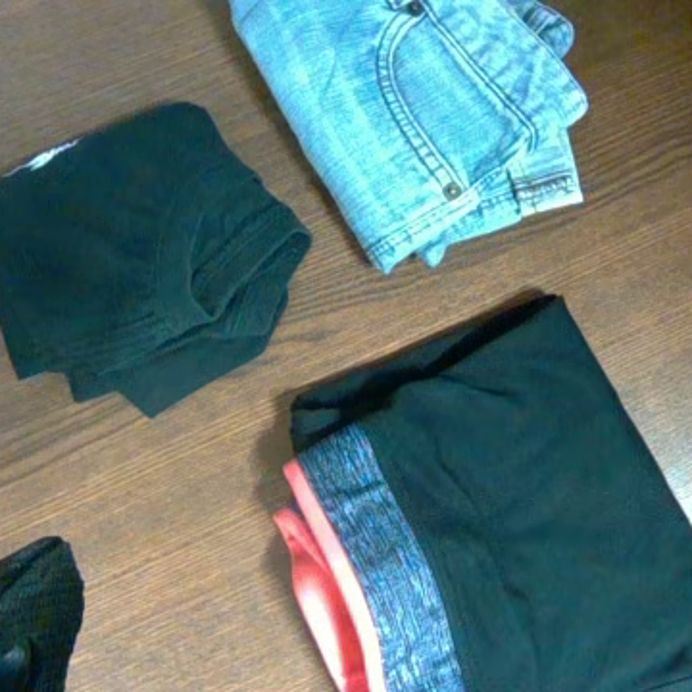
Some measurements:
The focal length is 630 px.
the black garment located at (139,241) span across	163 millimeters
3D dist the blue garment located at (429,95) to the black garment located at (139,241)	180 millimeters
